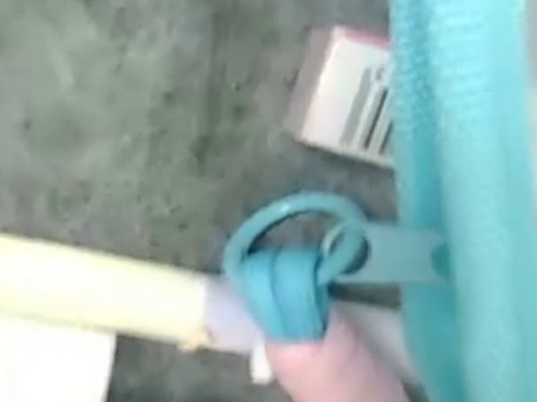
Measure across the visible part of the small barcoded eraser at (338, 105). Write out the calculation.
Actual size ~ 1.8 cm
Endpoints: (338, 26), (338, 154)
Size in the image = 154 - 26 = 128 px
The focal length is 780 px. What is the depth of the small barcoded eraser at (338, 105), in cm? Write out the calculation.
Distance from the camera = focal length * actual size / size in the image = 780 * 1.8 / 128 = 11.0 cm
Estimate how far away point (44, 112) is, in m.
0.123
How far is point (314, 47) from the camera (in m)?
0.119
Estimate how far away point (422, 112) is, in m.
0.106
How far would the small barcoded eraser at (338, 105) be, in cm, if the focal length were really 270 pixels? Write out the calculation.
Distance from the camera = focal length * actual size / size in the image = 270 * 1.8 / 128 = 3.8 cm
